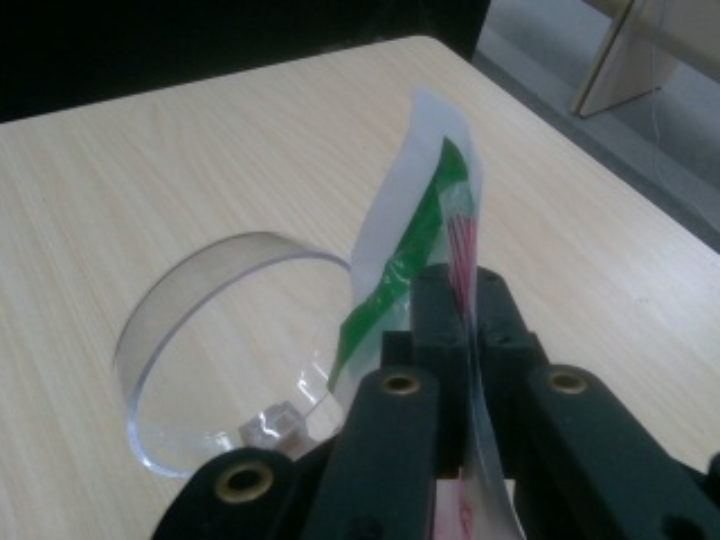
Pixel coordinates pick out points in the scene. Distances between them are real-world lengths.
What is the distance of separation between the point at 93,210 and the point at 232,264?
0.960 feet

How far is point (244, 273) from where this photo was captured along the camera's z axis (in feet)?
0.403

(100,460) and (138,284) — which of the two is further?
(138,284)

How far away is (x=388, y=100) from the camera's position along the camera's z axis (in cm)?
49.5

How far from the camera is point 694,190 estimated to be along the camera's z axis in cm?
158.3

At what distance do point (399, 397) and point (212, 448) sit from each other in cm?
11.3

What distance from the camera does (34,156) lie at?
39.6 cm

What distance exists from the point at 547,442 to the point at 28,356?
32.0 cm

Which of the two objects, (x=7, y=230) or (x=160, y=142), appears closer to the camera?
(x=7, y=230)

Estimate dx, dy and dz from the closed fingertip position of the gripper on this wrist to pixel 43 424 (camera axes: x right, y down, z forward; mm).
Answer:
(-186, 75, 164)

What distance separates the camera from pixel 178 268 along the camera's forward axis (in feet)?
0.422

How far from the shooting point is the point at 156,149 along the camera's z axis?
1.354 feet

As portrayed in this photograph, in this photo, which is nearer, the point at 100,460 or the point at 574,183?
the point at 100,460

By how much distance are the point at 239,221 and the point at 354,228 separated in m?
0.086

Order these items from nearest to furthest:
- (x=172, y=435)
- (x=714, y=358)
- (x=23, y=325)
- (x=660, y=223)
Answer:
(x=172, y=435) → (x=23, y=325) → (x=714, y=358) → (x=660, y=223)

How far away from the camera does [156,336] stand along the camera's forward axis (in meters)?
0.119

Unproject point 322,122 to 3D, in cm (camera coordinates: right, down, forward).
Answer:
(-3.3, -13.7, 46.0)

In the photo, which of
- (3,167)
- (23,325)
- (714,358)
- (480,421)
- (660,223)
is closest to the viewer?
(480,421)

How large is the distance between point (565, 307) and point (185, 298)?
307 mm

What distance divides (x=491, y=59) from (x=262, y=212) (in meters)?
1.878

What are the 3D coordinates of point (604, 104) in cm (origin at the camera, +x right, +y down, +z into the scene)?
(91.9, -62.3, 175.6)

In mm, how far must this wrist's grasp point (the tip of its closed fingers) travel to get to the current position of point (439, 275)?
6

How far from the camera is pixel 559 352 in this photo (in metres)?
0.330

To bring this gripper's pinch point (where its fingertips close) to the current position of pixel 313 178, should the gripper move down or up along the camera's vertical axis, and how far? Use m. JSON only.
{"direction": "up", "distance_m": 0.082}

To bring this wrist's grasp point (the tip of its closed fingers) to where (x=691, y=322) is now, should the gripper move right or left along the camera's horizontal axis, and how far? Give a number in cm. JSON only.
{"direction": "right", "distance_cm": 24.0}

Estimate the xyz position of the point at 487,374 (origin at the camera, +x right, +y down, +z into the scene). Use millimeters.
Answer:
(20, 17, 77)

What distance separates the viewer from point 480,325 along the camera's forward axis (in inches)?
3.35
